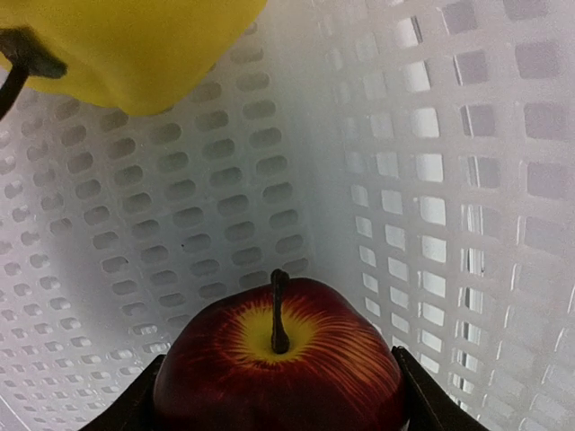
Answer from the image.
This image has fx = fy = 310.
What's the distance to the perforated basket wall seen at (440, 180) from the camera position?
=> 7.1 centimetres
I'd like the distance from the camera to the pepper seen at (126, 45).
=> 4.8 centimetres
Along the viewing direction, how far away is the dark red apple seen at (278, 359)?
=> 6.9 centimetres
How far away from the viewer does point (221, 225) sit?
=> 10.8 centimetres
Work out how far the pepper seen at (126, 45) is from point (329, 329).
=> 8.1 centimetres
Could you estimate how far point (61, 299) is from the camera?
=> 10.1 centimetres
